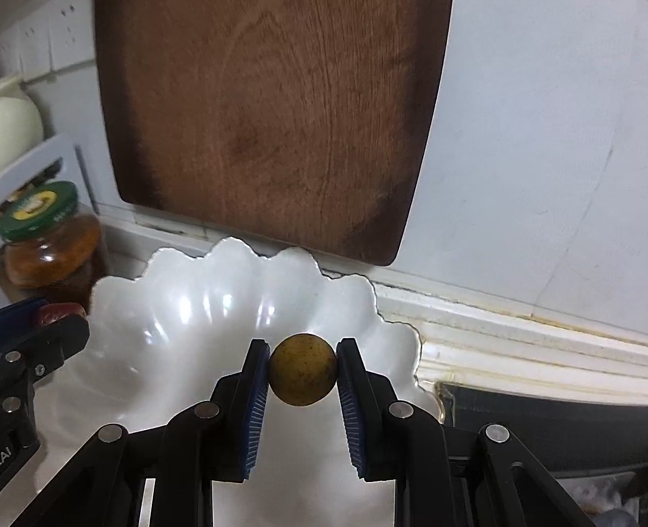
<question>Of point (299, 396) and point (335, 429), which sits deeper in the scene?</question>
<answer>Point (335, 429).</answer>
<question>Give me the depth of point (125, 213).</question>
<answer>13.3 inches.</answer>
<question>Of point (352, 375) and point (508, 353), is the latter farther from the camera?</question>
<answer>Yep.</answer>
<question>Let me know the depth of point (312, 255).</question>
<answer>11.7 inches.</answer>
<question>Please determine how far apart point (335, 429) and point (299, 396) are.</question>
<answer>5.6 inches.</answer>
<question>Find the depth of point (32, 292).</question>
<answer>7.4 inches.</answer>
